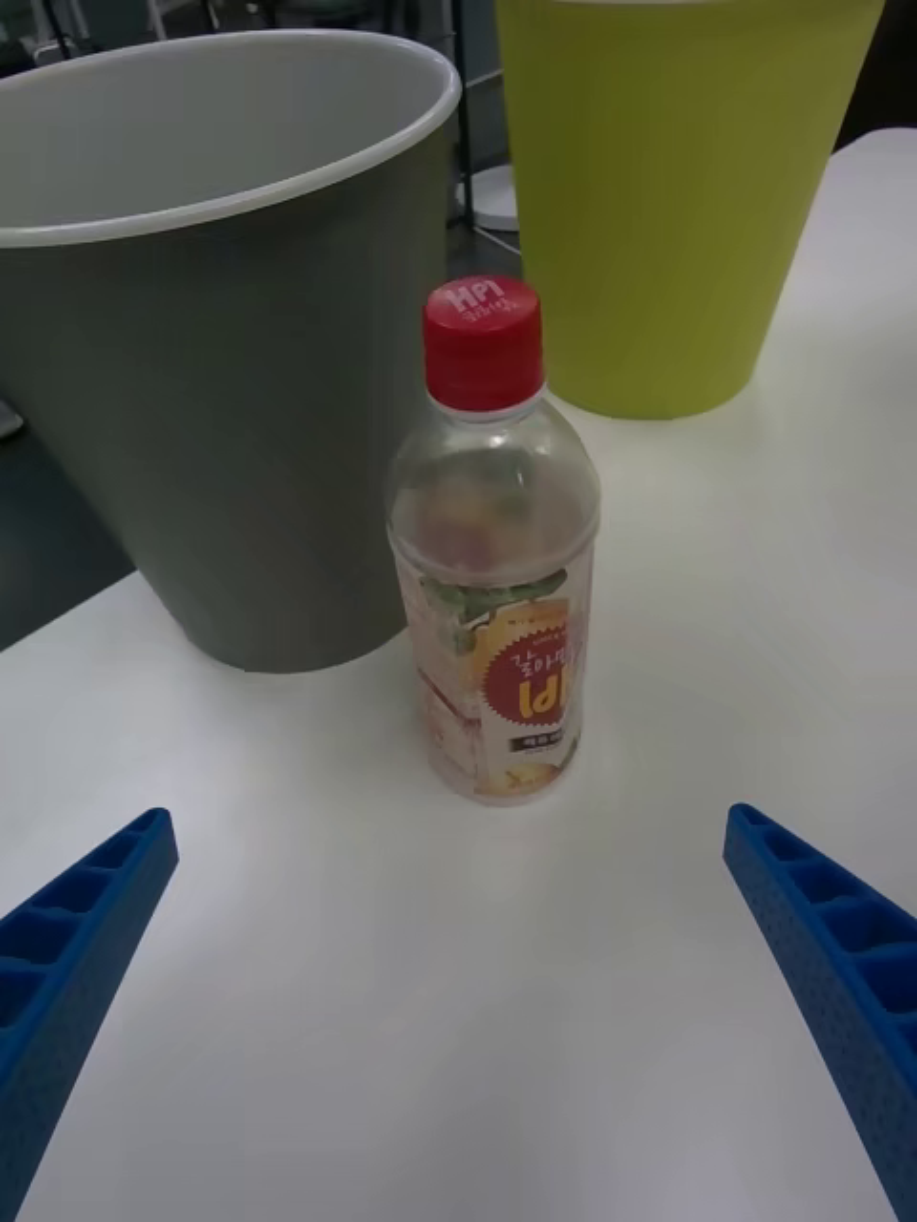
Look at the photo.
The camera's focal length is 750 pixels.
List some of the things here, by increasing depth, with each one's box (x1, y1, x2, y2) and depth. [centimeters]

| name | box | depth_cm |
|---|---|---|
| plastic bottle | [388, 277, 600, 804] | 20.6 |
| gray bucket | [0, 31, 460, 672] | 20.9 |
| yellow-green bucket | [497, 0, 883, 418] | 36.6 |

